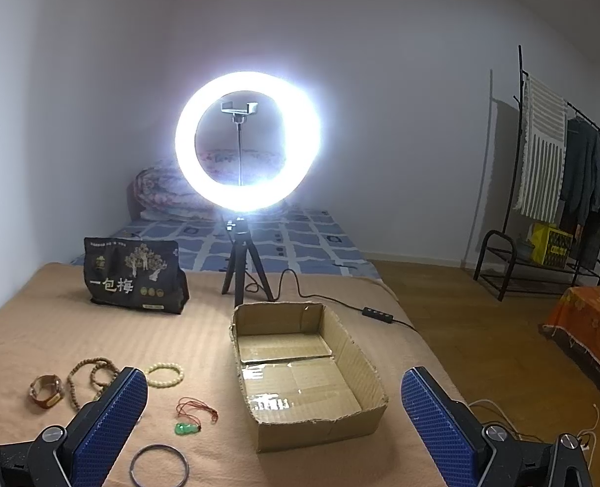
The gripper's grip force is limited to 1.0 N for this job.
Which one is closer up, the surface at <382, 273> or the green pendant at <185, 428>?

Closer: the green pendant at <185, 428>

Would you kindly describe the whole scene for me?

An empty, open cardboard box sits on a peach-coloured surface, with a black printed bag, a few bracelets or bead strings and a green pendant on a red cord nearby. Behind them, a glowing ring light stands on a small tripod in front of a bed with blue patterned bedding. On the right there is a wooden-looking floor and a dark rack with clothes hanging on it.

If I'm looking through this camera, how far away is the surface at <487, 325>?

129.4 cm or so.

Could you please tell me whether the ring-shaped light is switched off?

No, it isn't.

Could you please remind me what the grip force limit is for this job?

1.0 N

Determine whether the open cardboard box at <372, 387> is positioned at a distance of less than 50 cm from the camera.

yes

